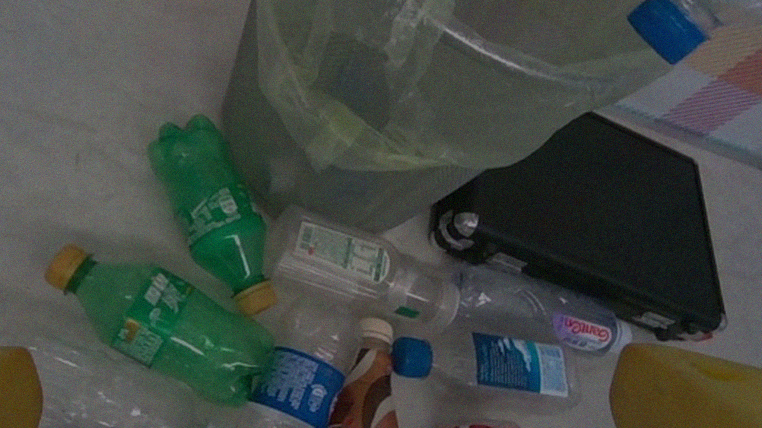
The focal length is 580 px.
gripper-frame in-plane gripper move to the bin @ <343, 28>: 0.011 meters right, 0.007 meters up
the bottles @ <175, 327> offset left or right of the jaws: 0.094 meters left
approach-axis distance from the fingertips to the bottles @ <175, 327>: 0.219 meters
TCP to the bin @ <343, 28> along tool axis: 0.214 meters
